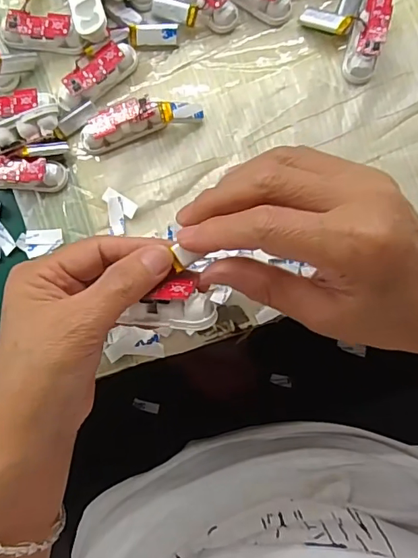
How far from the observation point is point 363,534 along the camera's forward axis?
1.054ft

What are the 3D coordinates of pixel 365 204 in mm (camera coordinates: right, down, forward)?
(64, -32, 209)

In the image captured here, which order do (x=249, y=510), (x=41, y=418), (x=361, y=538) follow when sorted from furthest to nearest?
(x=249, y=510) → (x=361, y=538) → (x=41, y=418)

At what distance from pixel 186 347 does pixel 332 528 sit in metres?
0.148

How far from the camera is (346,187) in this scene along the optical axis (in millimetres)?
216

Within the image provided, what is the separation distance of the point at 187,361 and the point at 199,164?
0.400 meters

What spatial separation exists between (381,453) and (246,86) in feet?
1.024

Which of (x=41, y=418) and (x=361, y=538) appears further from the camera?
(x=361, y=538)

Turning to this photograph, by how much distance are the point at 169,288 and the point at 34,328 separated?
0.069 metres

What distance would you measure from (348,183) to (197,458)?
0.976 feet

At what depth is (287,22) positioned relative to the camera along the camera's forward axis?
338 mm

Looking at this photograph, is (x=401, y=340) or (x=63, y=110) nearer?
(x=401, y=340)

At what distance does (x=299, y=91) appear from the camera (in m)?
0.335

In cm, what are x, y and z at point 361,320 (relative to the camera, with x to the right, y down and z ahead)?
(6.8, 1.8, 23.1)

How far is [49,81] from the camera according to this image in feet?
1.087

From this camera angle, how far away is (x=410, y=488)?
0.369 metres

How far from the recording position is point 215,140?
33.3 cm

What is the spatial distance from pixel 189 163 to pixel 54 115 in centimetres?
9.6

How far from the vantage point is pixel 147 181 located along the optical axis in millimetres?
329

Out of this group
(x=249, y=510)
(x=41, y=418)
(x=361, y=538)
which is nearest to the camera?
(x=41, y=418)

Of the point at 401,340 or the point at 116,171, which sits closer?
the point at 401,340

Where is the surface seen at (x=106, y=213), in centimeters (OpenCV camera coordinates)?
(-7.1, -4.5, 32.6)

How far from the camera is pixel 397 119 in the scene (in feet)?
1.109
